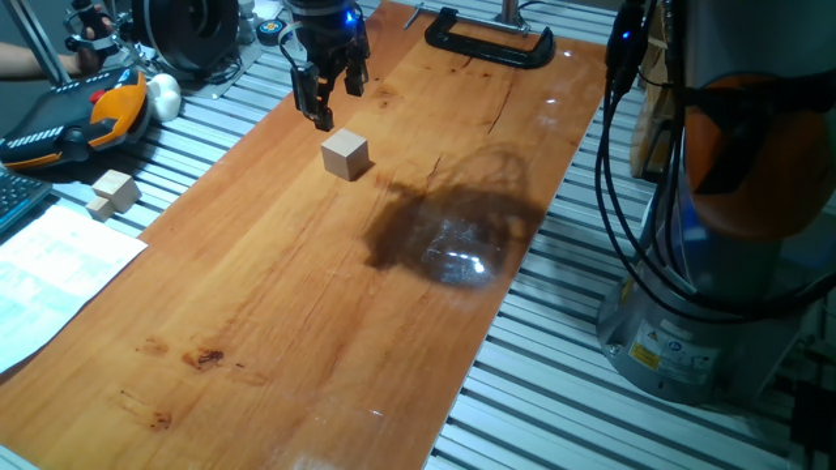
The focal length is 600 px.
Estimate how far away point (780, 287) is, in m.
0.661
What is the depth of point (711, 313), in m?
0.659
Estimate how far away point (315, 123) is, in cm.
80.7
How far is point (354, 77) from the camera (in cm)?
85.3
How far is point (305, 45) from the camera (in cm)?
74.1
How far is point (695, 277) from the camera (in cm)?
66.1
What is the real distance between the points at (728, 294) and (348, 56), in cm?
53.8
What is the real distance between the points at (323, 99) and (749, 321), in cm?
57.1
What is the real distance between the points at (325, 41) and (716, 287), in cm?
53.0
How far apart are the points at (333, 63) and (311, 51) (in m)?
0.034
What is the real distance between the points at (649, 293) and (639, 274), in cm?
2.6
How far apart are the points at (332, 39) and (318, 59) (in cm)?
3.3
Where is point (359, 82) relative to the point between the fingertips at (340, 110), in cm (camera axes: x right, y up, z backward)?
2.7, 4.0, -0.6
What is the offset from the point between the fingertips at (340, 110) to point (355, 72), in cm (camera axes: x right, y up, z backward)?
2.3, 5.3, 0.4
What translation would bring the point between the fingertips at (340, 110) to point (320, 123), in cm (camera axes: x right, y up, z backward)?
-2.0, -2.7, 4.7
